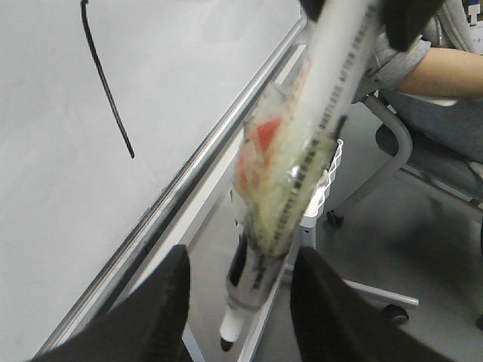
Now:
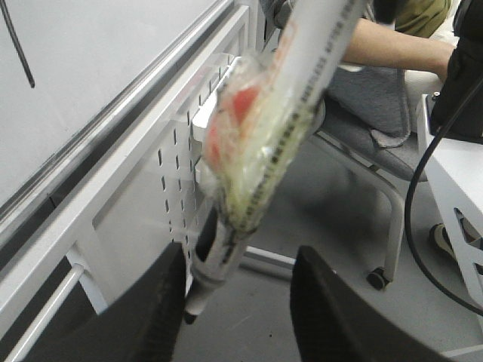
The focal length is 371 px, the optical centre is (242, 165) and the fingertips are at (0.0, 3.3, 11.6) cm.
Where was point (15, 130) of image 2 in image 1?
[121, 193]
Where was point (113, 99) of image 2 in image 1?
[192, 155]
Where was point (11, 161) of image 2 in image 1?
[119, 218]
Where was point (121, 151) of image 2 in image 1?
[199, 197]
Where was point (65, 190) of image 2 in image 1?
[157, 236]
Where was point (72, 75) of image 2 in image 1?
[161, 142]
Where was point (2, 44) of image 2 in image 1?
[109, 126]
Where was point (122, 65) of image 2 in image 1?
[198, 124]
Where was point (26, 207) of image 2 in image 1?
[129, 255]
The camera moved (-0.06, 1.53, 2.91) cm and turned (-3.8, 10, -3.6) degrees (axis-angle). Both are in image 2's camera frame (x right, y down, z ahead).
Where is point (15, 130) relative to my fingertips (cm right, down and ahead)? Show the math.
Match in image 1: (121, 193)
Lens distortion: small, but the point shifts too little to triangulate reliably
Depth by eye ~ 20.8 cm
Right of the camera ~ -12.5 cm
Down from the camera ~ -2.0 cm
Offset = (right, down, depth) - fingertips = (-12.5, -2.0, 20.8) - (0.0, 3.3, 11.6) = (-12.5, -5.3, 9.2) cm
Between the fingers? no
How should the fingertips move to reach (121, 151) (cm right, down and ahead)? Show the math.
Match in image 1: (199, 197)
Lens distortion: small
With the camera's turn undone = (199, 197) rotated by (3.8, -10, 3.6) degrees = (130, 168)
Shift in y = 168 - 151 = 17 px
Pixels from centre = 168 - 165 = 3 px
Depth = (focal length * move down - pixels from centre * move ahead) / shift = (371 * 1.53 - 3 * 2.91) / 17 = (567.63 - 8.73) / 17 = 558.9 / 17 = 32.9 cm
Right of the camera = (x - centre x) * depth / focal length = (121 - 242) * 32.9 / 371 = -10.7 cm
Down from the camera = (y - centre y) * depth / focal length = (151 - 165) * 32.9 / 371 = -1.2 cm
Offset = (right, down, depth) - fingertips = (-10.7, -1.2, 32.9) - (0.0, 3.3, 11.6) = (-10.7, -4.5, 21.3) cm
Between the fingers? no
